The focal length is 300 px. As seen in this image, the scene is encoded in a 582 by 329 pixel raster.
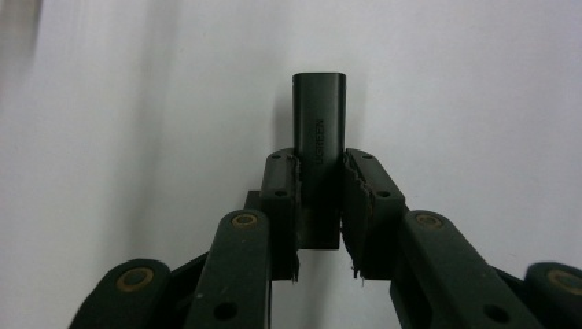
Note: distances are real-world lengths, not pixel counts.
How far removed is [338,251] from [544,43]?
4.85 inches

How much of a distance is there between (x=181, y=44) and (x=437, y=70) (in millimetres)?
111

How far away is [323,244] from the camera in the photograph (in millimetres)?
97

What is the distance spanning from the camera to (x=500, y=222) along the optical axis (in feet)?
0.413

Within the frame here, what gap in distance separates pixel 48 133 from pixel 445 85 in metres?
0.176

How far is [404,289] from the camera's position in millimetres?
69

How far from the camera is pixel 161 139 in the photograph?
0.131m

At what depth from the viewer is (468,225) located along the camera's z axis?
0.126m

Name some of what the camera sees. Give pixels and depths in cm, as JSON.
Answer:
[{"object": "small black rectangular plastic adapter", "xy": [319, 129], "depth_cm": 9.0}]

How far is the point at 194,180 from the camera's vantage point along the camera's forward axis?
0.430 feet

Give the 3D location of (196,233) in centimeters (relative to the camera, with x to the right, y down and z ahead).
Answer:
(-4.2, 3.0, 13.1)

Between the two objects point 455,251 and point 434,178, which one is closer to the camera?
point 455,251

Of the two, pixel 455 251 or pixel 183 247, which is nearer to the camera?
pixel 455 251

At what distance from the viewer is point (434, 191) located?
0.127m

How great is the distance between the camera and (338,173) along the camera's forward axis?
0.305 feet

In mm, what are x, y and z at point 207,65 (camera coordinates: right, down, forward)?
(-36, -44, 130)

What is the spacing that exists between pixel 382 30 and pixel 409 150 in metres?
0.052
